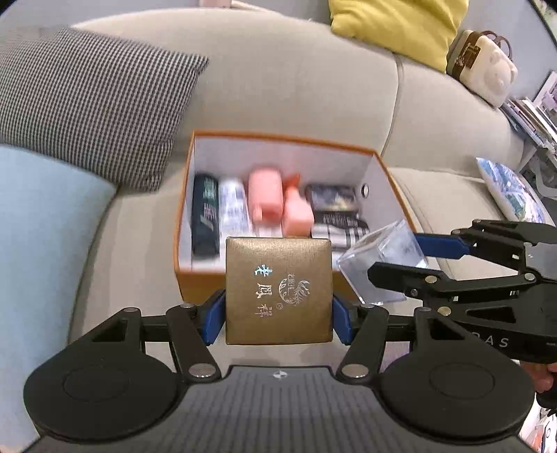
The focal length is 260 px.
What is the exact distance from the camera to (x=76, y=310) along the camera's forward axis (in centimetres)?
25.4

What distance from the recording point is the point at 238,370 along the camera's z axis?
0.199 ft

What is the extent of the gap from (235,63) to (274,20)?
0.129m

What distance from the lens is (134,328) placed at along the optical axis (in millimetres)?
74

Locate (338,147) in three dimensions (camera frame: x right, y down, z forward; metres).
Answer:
(0.088, -0.124, 0.363)

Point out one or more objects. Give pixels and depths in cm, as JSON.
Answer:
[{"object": "beige sofa", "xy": [296, 86], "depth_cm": 45.6}, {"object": "orange bin", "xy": [378, 190], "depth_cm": 37.1}]

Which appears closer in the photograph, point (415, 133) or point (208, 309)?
point (208, 309)

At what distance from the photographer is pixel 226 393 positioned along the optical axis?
0.052 m

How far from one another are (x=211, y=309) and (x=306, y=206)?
0.278m

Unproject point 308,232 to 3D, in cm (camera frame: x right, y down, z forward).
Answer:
(4.3, 0.2, 37.2)

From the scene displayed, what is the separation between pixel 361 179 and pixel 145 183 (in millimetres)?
361

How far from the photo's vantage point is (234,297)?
11.8 cm

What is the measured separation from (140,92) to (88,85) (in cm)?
9.6

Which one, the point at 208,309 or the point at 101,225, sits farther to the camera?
the point at 101,225

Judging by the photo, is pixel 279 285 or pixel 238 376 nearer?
pixel 238 376

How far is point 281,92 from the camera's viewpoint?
458mm

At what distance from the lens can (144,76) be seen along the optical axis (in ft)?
1.017

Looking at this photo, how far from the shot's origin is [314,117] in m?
0.503
